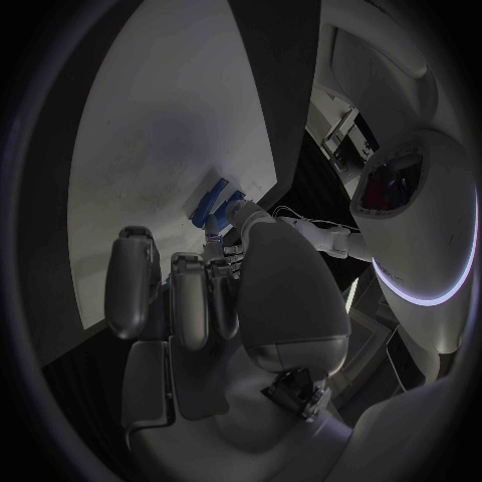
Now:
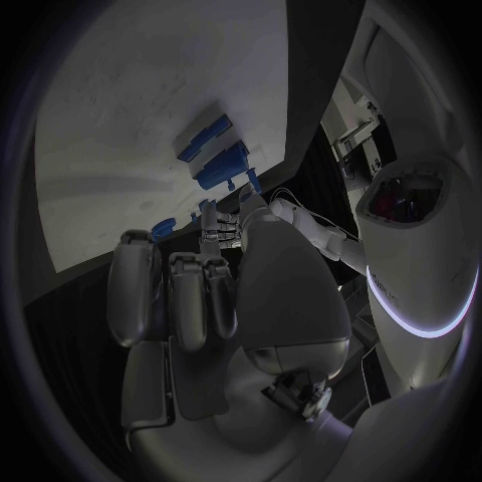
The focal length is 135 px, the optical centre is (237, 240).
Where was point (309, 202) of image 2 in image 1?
[310, 207]
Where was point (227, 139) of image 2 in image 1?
[226, 193]
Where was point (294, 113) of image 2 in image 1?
[278, 146]
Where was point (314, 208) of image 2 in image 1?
[316, 211]
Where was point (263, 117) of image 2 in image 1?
[252, 162]
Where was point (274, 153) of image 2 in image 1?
[267, 180]
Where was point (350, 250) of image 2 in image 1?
[356, 243]
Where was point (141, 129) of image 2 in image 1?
[157, 206]
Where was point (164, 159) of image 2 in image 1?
[177, 220]
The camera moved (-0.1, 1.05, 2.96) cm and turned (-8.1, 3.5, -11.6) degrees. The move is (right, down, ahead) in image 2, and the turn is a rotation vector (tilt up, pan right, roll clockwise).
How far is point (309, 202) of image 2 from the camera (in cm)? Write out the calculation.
Same point in image 1: (310, 207)
Lens distortion: too large to triangulate
Depth: about 117.6 cm
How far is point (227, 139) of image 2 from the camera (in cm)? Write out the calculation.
Same point in image 1: (226, 193)
Lens distortion: too large to triangulate
Depth: about 12.0 cm
